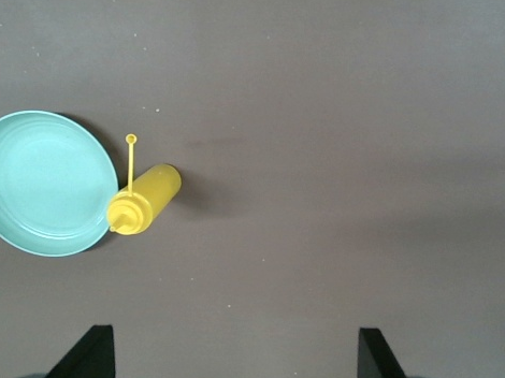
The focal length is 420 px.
Approach-axis distance from fingertips to the yellow squeeze bottle, please. No need to be exact.
261 mm or so.
Please report the left/right offset of the yellow squeeze bottle from the gripper. No need to be exact.
Best guess: 116 mm left.
For pointing straight at the yellow squeeze bottle, is the needed shift up or down in the camera frame?
Looks like up.
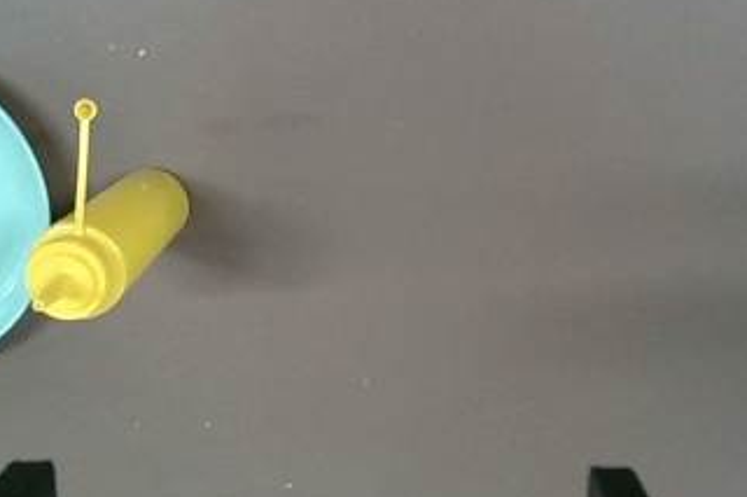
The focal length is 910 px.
Approach-axis distance from fingertips to the yellow squeeze bottle, please. No need to be exact.
249 mm or so.
Please report the left/right offset of the yellow squeeze bottle from the gripper. No need to be exact.
Best guess: 125 mm left.
